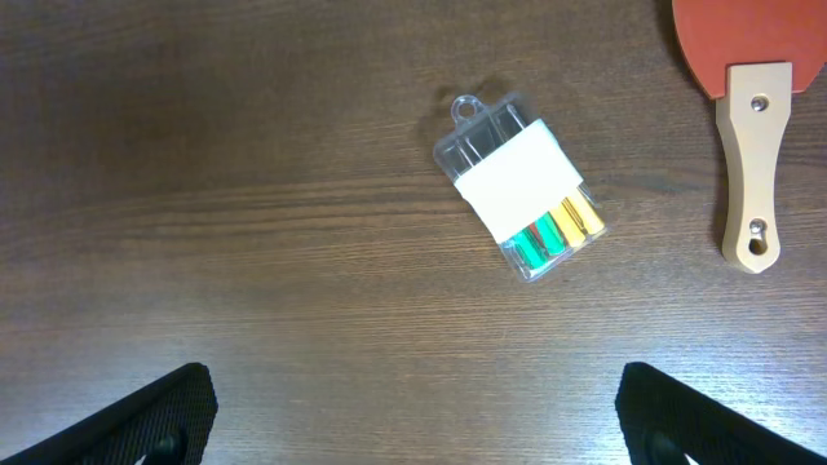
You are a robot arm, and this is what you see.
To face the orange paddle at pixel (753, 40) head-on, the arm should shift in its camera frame up.
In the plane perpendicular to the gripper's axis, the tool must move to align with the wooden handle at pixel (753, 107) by 216 millimeters right and 33 millimeters up.
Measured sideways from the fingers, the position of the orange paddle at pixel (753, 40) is 215 millimeters right.
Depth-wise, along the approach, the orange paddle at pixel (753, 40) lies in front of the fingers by 217 millimeters.
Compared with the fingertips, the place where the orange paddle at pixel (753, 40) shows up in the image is higher.
